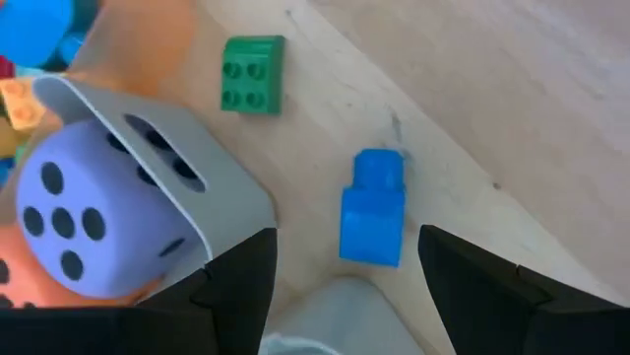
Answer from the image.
1. After a horizontal flip of the picture, which one should I tell a viewer is the rightmost, the green block seen at [252, 53] or the small blue plastic block seen at [372, 200]?
the green block
2. Is the blue toy seen at [44, 25] in the direction the gripper goes when it moves left in the camera image?
yes
3. To push the blue toy seen at [44, 25] away from the small blue plastic block seen at [372, 200], should I put my hand on the left or right side of the blue toy seen at [44, 25], as seen from the camera?
right
4. Rejecting the object shown higher in the frame, which of the small blue plastic block seen at [372, 200] or the green block seen at [252, 53] would be chosen?
the small blue plastic block
